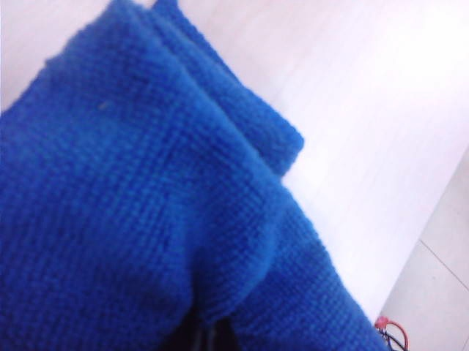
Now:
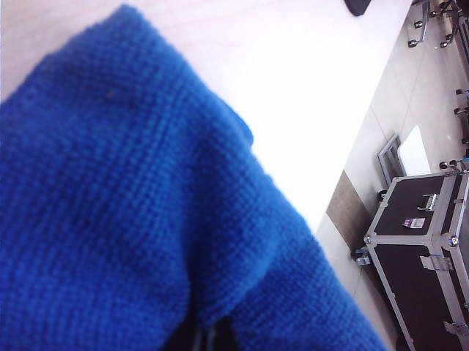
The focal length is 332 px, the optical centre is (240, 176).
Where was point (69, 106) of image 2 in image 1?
moved
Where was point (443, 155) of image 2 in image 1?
out of view
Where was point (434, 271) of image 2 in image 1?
out of view
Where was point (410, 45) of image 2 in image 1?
out of view
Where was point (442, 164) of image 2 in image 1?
out of view
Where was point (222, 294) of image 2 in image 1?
moved
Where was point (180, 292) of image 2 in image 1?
moved
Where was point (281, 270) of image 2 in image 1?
moved
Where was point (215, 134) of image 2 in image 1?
moved
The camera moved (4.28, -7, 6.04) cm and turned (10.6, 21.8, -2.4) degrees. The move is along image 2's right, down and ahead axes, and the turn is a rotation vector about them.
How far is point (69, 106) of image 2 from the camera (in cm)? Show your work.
Match in image 1: it moved, so can't triangulate
Depth: about 7.5 cm
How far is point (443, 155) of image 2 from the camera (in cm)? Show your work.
Match in image 1: out of view, so can't triangulate
Depth: about 313.5 cm
